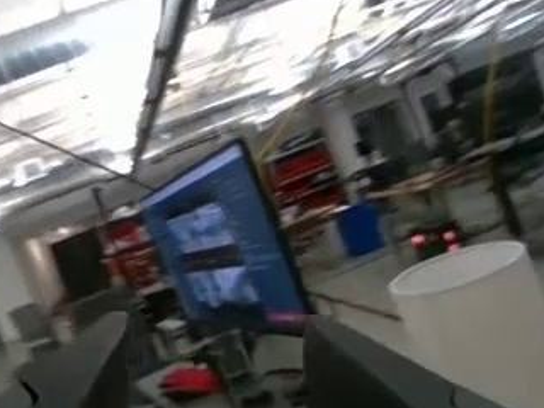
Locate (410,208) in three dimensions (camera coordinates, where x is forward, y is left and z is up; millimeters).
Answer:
(6176, -1411, -59)

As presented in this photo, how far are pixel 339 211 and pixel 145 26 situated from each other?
3358 mm

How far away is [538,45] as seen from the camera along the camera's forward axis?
595.0 cm

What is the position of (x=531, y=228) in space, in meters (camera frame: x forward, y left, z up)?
(5.622, -2.350, -0.247)

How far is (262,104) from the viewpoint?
19.645 ft

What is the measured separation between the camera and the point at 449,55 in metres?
6.00

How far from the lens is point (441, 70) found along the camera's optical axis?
601.4cm

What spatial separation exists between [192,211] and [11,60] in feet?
8.99

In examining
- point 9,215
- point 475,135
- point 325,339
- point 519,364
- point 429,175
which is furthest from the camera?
point 429,175

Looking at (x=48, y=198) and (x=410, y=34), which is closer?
(x=48, y=198)

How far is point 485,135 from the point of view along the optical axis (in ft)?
17.20

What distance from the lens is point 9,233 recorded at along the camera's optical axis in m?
4.97

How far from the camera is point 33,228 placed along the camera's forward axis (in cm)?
507.7

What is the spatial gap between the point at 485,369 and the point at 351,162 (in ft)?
18.41

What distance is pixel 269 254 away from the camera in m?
1.14

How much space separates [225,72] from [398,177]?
213.5 centimetres

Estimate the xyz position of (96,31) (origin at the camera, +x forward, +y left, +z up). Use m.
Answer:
(3.568, 1.160, 1.140)

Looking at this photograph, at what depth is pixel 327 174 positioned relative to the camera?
6221 mm

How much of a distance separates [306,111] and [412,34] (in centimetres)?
124.2

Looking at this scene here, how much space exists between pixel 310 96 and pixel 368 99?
0.59m

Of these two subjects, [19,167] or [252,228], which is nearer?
[252,228]

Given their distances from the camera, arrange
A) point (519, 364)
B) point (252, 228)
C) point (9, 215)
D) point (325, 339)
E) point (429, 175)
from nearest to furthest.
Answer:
point (325, 339), point (519, 364), point (252, 228), point (9, 215), point (429, 175)

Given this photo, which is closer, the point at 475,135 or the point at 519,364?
the point at 519,364
